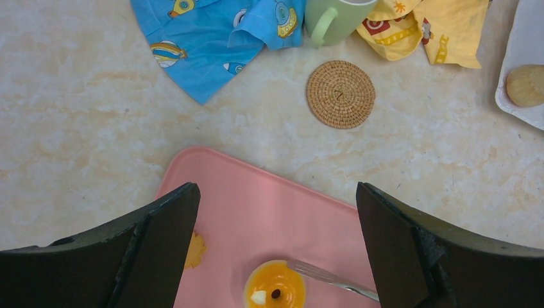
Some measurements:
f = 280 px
(1) What is the direct line distance between the spot at pixel (69, 153) and the spot at pixel (451, 278)? (in inches) Round it. Digits only.
Solution: 15
(2) Check: the spot at pixel (406, 106) nearer than 10 inches to camera?
Solution: no
(3) depth of the spot at pixel (451, 278)
(in inches) Round it. Digits only.
Solution: 3
(4) distance the spot at pixel (406, 106) and the spot at pixel (247, 76)
(in inches) Round it. Digits only.
Solution: 9
(5) Need depth of the spot at pixel (69, 153) from the camera. (in inches) Round it. Digits only.
Solution: 13
(6) How far away does the spot at pixel (247, 76) sit from the point where this was shot? (in inches) Round it. Digits only.
Solution: 15
(7) Determine whether the spot at pixel (44, 162) or the spot at pixel (519, 181) is closer to the camera.
Solution: spot at pixel (44, 162)
